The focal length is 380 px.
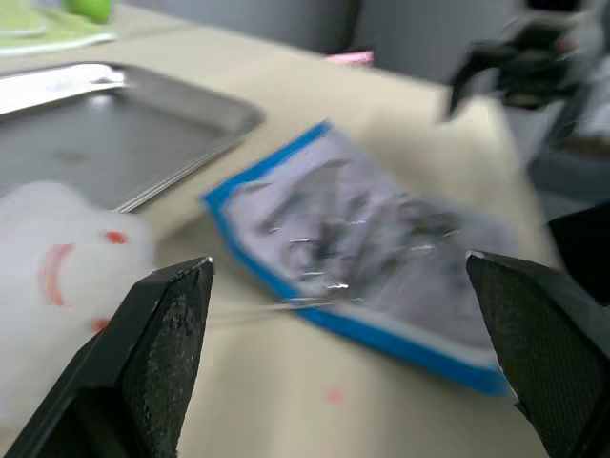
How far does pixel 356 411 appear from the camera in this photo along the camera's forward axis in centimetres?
16.0

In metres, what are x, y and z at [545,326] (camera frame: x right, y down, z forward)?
(0.045, 0.018, 0.069)

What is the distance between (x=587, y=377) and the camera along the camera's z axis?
0.059m

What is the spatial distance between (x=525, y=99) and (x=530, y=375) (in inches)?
11.54

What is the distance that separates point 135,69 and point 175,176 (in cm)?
21.4

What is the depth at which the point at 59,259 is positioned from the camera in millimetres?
139

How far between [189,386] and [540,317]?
0.072m

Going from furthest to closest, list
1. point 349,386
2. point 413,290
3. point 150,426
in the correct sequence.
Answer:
point 413,290 → point 349,386 → point 150,426

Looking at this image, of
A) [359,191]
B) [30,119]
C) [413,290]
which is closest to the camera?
[413,290]

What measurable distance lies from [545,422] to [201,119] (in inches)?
14.94

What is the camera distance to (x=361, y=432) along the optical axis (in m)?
0.153

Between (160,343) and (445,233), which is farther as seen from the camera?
(445,233)

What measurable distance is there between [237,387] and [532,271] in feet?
0.417

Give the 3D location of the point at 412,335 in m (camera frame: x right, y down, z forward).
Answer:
(0.056, 0.056, 0.196)

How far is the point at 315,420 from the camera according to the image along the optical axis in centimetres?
15.4

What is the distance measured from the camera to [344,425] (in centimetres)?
15.4

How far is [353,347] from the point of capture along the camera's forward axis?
7.32 inches

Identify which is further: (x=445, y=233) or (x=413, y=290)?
(x=445, y=233)

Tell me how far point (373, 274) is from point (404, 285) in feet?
0.066

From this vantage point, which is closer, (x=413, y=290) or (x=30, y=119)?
(x=413, y=290)

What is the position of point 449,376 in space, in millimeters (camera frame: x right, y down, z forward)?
(67, 69, 175)

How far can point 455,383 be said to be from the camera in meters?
0.177

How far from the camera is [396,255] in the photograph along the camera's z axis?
0.247 meters
